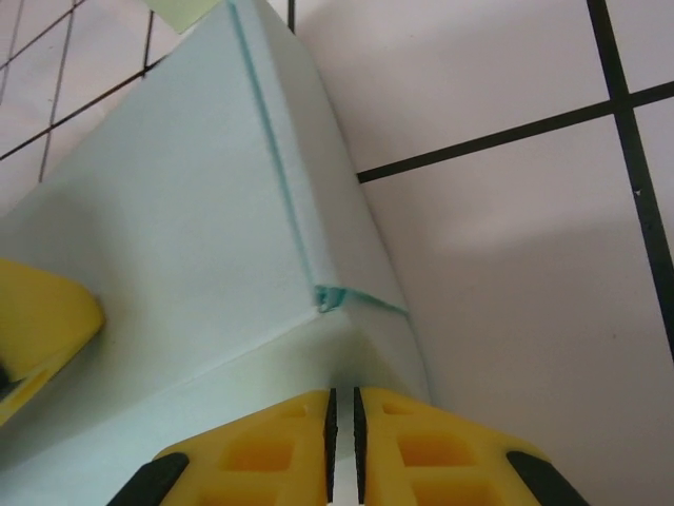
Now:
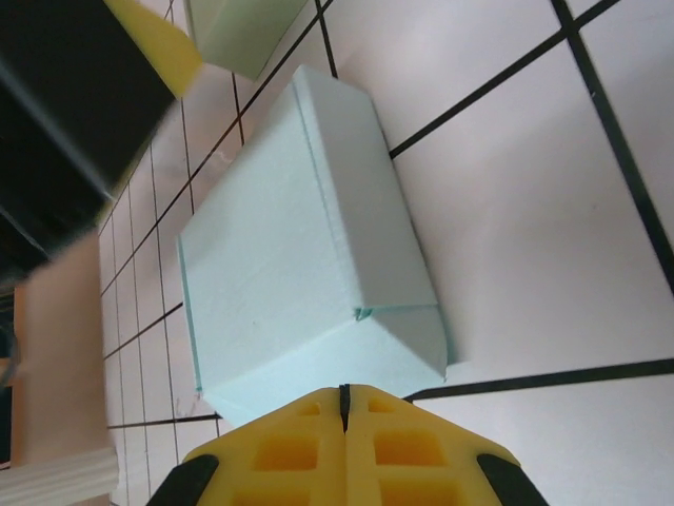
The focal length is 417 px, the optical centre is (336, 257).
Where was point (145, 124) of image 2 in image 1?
moved
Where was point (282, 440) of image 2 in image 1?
on the gripper
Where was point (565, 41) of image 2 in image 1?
[610, 117]
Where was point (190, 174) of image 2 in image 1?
[52, 121]
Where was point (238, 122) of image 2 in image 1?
[141, 76]
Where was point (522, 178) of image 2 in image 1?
[520, 267]
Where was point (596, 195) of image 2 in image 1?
[618, 320]
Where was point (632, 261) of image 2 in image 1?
[654, 422]
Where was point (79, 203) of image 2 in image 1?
out of view
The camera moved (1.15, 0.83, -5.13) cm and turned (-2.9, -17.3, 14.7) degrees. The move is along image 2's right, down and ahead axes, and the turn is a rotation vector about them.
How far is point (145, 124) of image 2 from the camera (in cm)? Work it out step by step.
Same point in image 1: it moved, so can't triangulate
Depth ≈ 11.9 cm
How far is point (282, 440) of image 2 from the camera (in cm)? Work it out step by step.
Same point in image 1: it moves with the camera, so can't triangulate
Depth ≈ 7.0 cm
